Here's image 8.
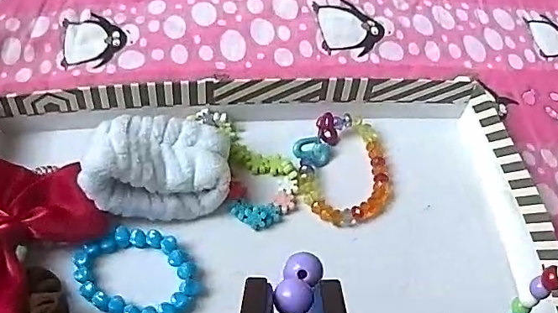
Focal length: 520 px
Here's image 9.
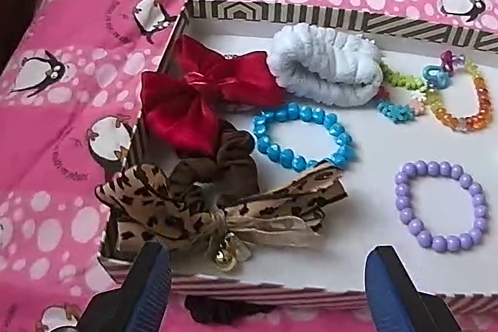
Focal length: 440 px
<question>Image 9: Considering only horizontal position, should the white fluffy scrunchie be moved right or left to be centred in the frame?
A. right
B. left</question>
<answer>B</answer>
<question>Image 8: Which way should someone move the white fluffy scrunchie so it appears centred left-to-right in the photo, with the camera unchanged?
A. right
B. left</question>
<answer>A</answer>
